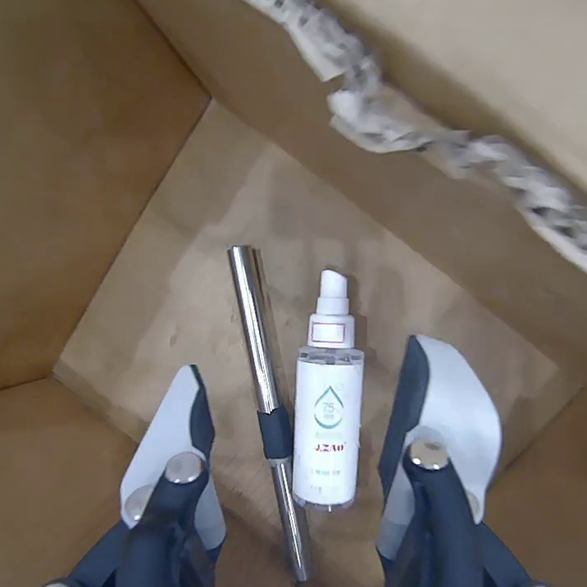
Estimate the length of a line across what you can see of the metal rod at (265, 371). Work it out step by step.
True span ≈ 22.7 cm
Opposite edges: (242, 245), (305, 582)
Span in pixels = sqrt((305 - 242)^2 + (582 - 245)^2) = 343 px
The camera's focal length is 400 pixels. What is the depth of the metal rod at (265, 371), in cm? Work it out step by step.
Depth = focal length * true span / span in pixels = 400 * 22.7 / 343 = 26.5 cm
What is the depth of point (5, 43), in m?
0.12
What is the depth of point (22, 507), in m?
0.20
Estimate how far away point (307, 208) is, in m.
0.24
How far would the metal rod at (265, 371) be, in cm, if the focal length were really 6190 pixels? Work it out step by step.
Depth = focal length * true span / span in pixels = 6190 * 22.7 / 343 = 409.7 cm
